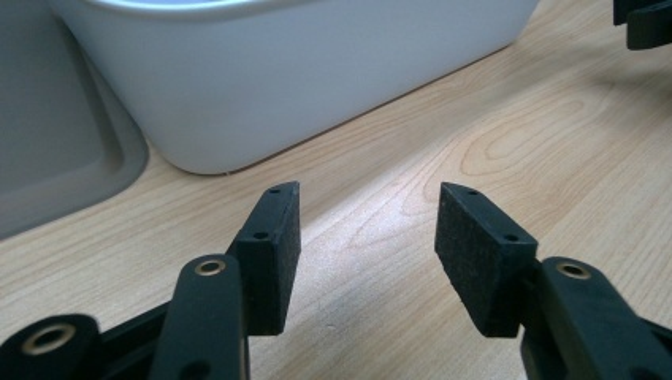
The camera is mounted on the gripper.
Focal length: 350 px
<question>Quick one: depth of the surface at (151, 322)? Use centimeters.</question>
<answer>Roughly 6.3 centimeters from the viewpoint.</answer>
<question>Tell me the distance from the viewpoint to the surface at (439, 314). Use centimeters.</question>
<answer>The camera is 12.6 centimeters from the surface at (439, 314).</answer>
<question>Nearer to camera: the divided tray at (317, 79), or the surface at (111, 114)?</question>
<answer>the divided tray at (317, 79)</answer>
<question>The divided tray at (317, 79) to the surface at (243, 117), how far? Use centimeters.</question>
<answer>Around 3.7 centimeters.</answer>
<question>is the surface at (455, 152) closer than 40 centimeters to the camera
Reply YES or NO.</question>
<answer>YES</answer>
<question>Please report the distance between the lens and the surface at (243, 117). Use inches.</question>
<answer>About 5.3 inches.</answer>
